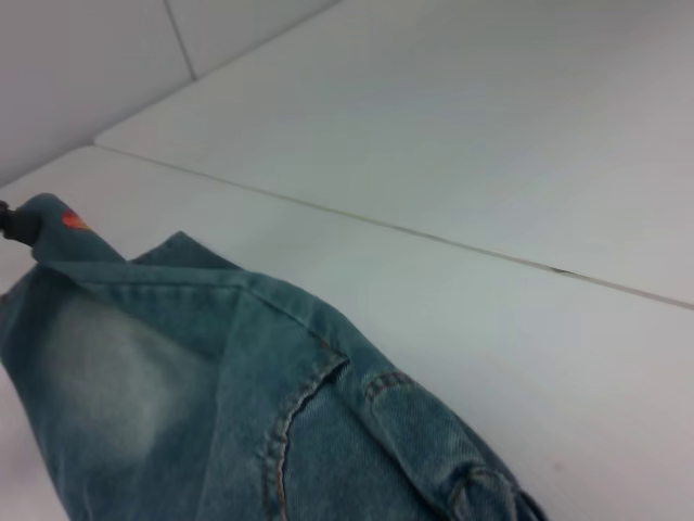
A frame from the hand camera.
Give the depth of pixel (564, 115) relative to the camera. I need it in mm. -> approx. 655 millimeters
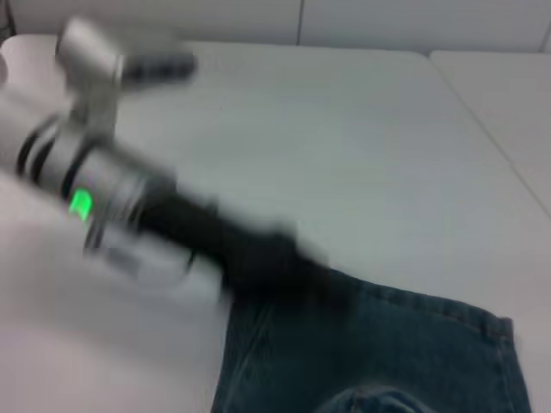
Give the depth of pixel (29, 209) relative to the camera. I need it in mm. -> approx. 463 millimeters
